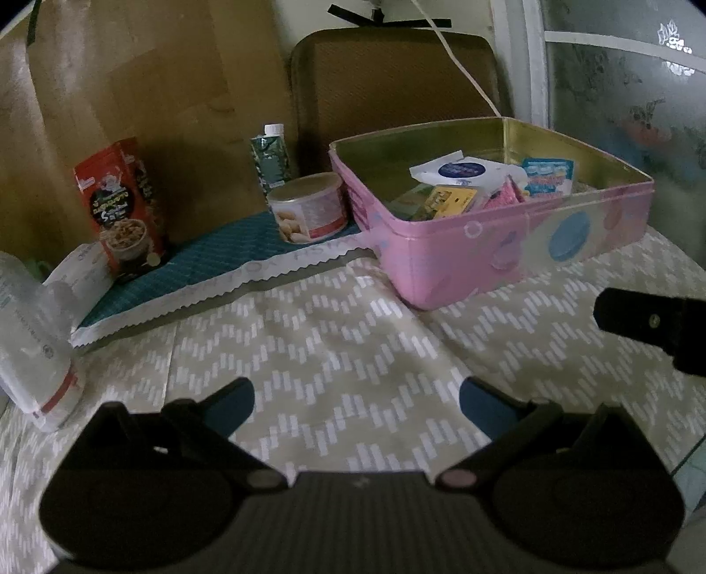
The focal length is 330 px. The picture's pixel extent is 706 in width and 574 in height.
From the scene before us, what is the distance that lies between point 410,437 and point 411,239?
0.370 ft

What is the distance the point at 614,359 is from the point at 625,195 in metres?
0.151

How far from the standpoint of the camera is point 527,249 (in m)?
0.212

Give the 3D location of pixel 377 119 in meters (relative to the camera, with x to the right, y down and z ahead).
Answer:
(0.025, -0.278, 0.443)

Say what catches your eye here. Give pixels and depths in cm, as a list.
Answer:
- red cereal carton (122, 208): 32.7 cm
- small green carton (272, 159): 40.2 cm
- round can (309, 208): 31.2 cm
- blue-and-white packet (547, 177): 25.7 cm
- pink packet (505, 194): 20.3 cm
- teal mat (212, 261): 35.1 cm

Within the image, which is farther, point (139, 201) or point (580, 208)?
point (139, 201)

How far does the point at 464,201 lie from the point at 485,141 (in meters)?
0.297

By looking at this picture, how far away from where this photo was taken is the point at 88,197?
0.978ft

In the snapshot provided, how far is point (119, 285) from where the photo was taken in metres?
0.370

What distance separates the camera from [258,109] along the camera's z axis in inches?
16.01

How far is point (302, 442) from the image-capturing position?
163 mm

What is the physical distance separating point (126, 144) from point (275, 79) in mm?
230

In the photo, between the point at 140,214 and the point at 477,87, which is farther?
the point at 477,87

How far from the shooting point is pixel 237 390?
11.3cm

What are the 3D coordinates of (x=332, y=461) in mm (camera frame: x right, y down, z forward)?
(-14, 81, 153)

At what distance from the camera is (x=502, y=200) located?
207 mm

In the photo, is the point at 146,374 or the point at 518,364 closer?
the point at 518,364

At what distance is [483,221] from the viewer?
190 mm
